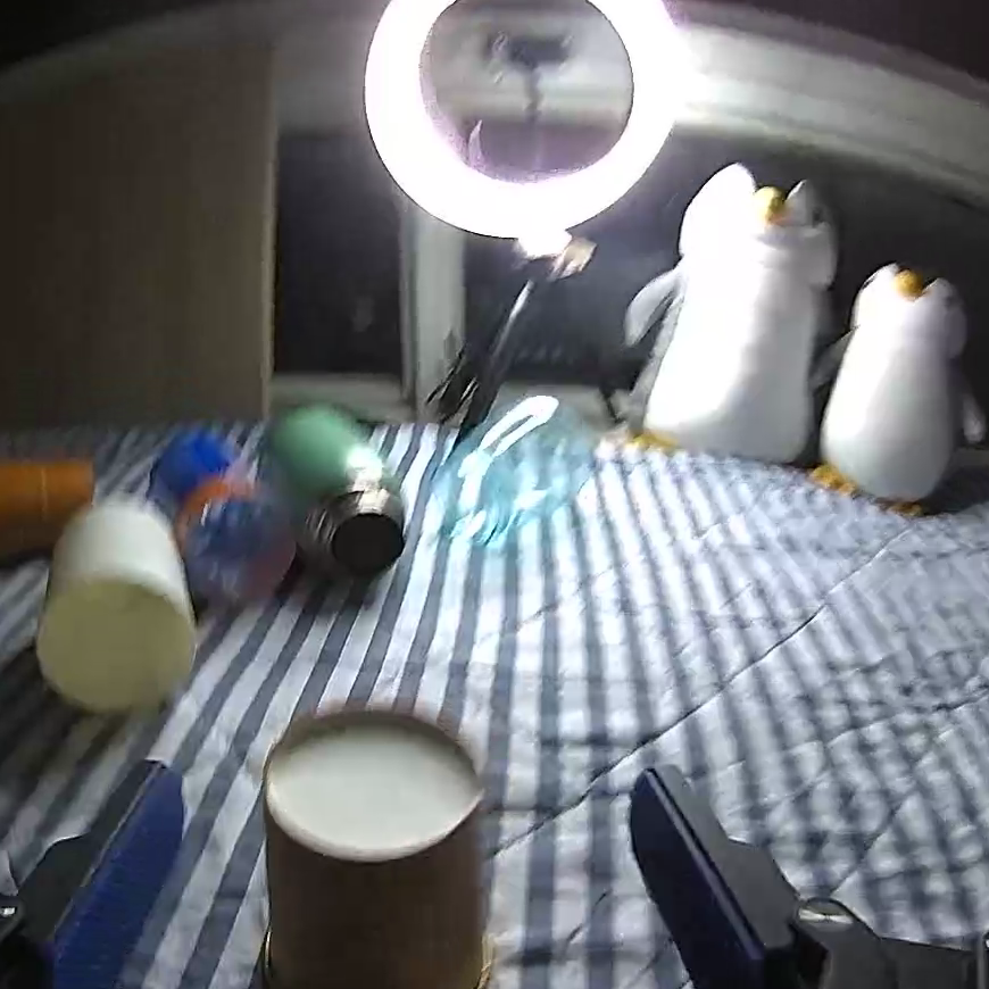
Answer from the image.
Would the brown paper cup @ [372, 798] need a longer hook than the green bottle @ [333, 480] to pull it in to the camera?
Answer: no
Which of the brown paper cup or the green bottle @ [333, 480] sits with a smaller gap to the image's lower border?
Answer: the brown paper cup
Compared with the brown paper cup, does the green bottle @ [333, 480] need the focus ring turned more toward minimum focus?
Answer: no
